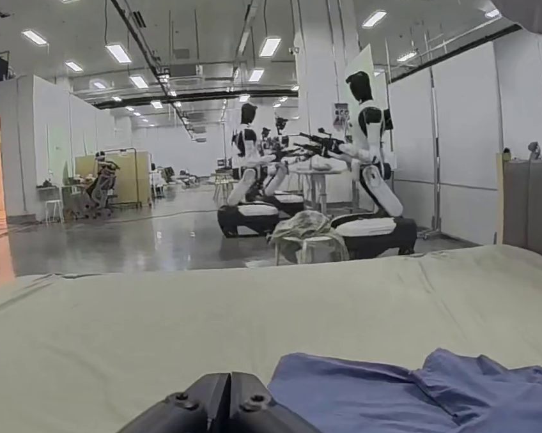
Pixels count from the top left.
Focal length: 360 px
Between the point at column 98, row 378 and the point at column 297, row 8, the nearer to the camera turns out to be the point at column 98, row 378.
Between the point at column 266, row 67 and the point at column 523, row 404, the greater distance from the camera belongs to the point at column 266, row 67.
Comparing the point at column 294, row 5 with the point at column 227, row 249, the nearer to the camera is the point at column 227, row 249.
